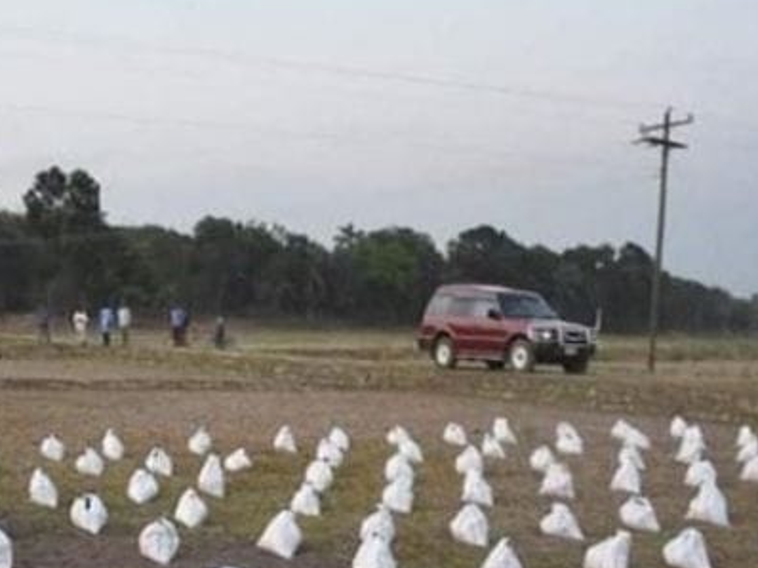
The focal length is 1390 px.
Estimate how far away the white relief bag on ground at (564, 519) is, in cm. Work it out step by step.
Edge pixels: (538, 527), (581, 527)
Physical size ~ 29.9 cm
Apparent size = 581 - 538 = 43 px
Depth = focal length * physical size / apparent size = 1390 * 29.9 / 43 = 966.5 cm
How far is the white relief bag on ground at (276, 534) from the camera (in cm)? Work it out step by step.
Edge pixels: (293, 511), (271, 554)
Physical size ~ 31.1 cm
Apparent size = sqrt((293 - 271)**2 + (554 - 511)**2) = 48 px
Depth = focal length * physical size / apparent size = 1390 * 31.1 / 48 = 900.6 cm
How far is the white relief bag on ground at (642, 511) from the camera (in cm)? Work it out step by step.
Edge pixels: (617, 513), (656, 513)
Physical size ~ 28.4 cm
Apparent size = 656 - 617 = 39 px
Depth = focal length * physical size / apparent size = 1390 * 28.4 / 39 = 1012.2 cm
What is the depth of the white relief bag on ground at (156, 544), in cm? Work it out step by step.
Edge pixels: (162, 517), (162, 565)
Physical size ~ 29.8 cm
Apparent size = 565 - 517 = 48 px
Depth = focal length * physical size / apparent size = 1390 * 29.8 / 48 = 863.0 cm
